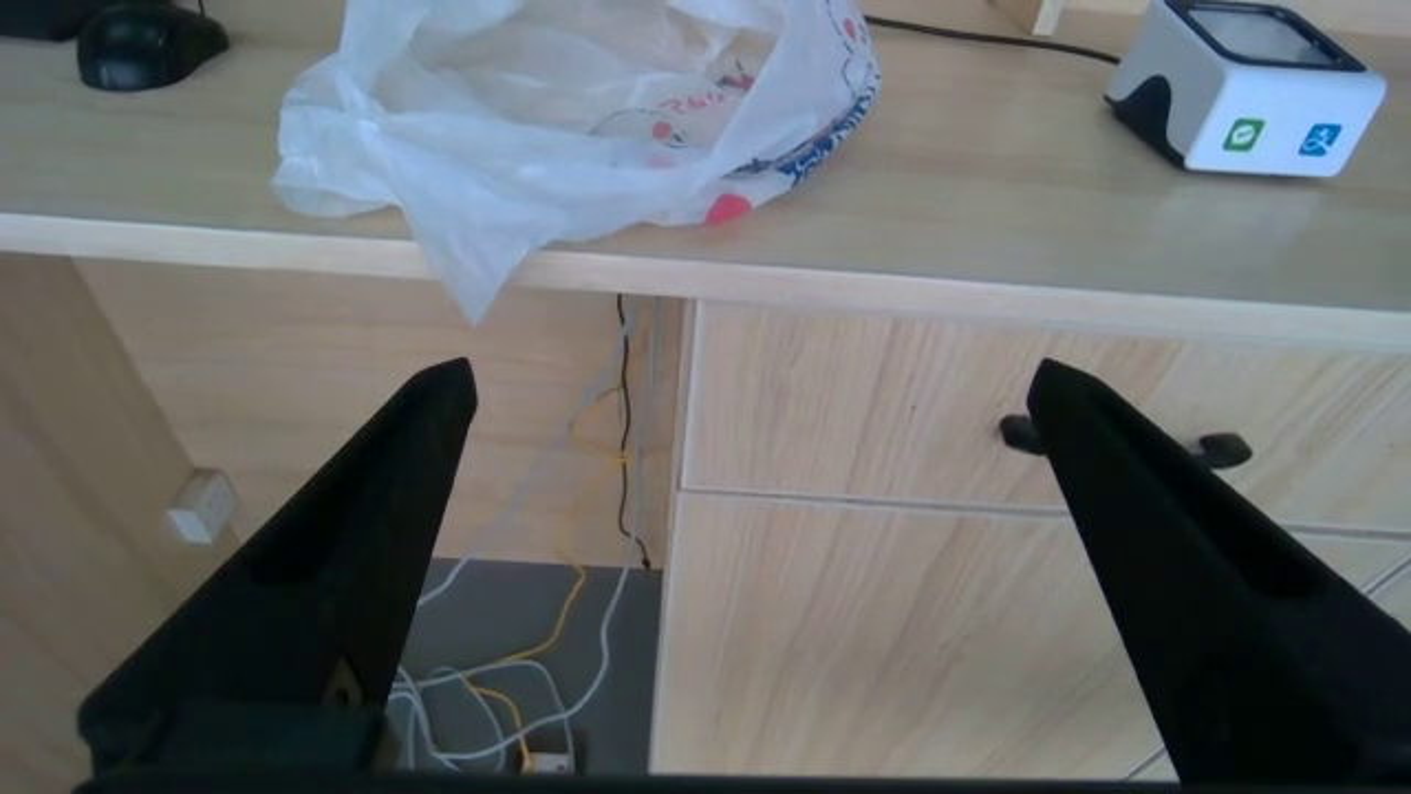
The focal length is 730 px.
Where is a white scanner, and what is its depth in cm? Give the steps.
Pixel: (1246, 89)
Opposite edges: (1136, 36), (1352, 151)
Size in the image = sqrt((1352 - 1136)**2 + (151 - 36)**2) = 245 px
Physical size ~ 13.7 cm
Depth = focal length * physical size / size in the image = 730 * 13.7 / 245 = 40.8 cm
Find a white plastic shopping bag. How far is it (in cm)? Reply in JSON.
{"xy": [587, 111], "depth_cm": 41.4}
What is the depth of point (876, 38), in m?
0.566
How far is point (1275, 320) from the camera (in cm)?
32.7
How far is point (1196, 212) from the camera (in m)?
0.385
